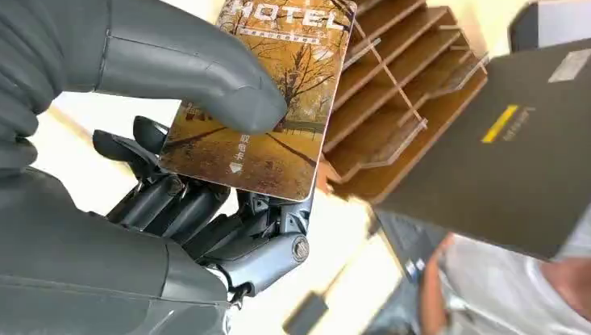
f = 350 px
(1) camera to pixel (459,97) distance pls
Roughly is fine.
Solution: About 0.35 m from the camera.
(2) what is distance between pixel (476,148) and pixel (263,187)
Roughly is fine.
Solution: Around 0.43 m.
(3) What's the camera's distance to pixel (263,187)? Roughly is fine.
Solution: It's 0.12 m away.
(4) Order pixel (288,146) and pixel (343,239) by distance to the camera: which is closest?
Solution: That's pixel (288,146).
